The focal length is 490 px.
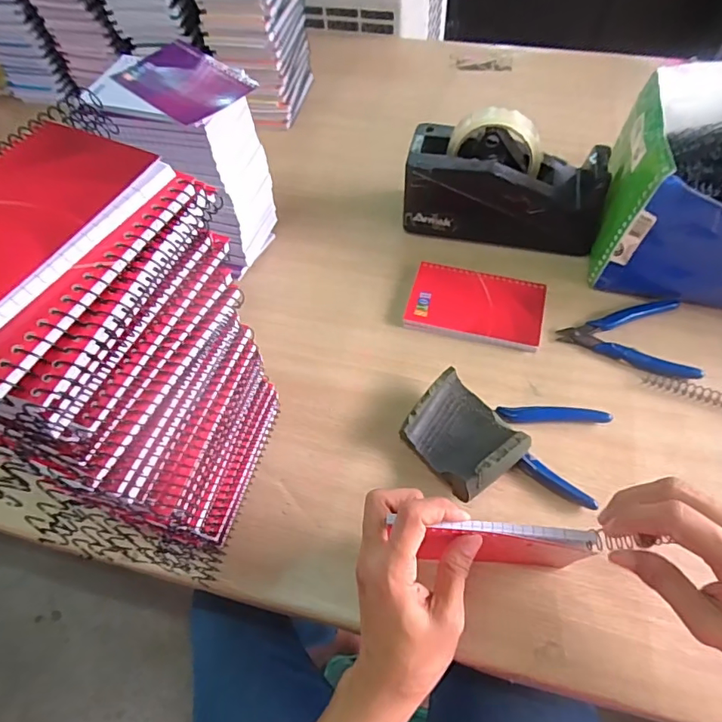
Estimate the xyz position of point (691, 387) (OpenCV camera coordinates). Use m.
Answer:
(0.294, 0.023, 0.438)

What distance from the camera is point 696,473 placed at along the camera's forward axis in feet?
1.316

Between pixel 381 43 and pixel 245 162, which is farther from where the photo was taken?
pixel 381 43

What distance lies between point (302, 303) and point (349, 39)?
1.857 ft

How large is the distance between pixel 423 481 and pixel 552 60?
26.70 inches

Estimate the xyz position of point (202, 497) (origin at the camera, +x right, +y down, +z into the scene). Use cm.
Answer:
(-11.1, 9.5, 34.4)

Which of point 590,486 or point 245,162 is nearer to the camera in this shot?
point 590,486

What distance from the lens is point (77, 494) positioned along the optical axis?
9.16 inches

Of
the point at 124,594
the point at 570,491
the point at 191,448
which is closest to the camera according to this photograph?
the point at 191,448

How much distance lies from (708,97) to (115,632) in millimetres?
1612

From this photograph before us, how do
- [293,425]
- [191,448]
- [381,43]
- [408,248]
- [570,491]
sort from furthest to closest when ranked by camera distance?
[381,43], [408,248], [293,425], [570,491], [191,448]

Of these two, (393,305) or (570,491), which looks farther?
(393,305)

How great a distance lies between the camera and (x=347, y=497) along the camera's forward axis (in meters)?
0.399

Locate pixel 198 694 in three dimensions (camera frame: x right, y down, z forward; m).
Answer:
(-0.176, 0.361, 0.533)

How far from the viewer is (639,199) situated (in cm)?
42.8

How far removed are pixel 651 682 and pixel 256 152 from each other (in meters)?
0.550

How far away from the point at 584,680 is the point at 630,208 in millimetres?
381

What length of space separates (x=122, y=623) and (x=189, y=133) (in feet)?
4.377

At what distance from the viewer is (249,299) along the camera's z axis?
527mm

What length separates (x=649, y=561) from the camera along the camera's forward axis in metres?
0.288

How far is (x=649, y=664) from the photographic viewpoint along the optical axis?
1.090ft

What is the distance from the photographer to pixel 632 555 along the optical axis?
0.292 m

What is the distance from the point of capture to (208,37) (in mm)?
622
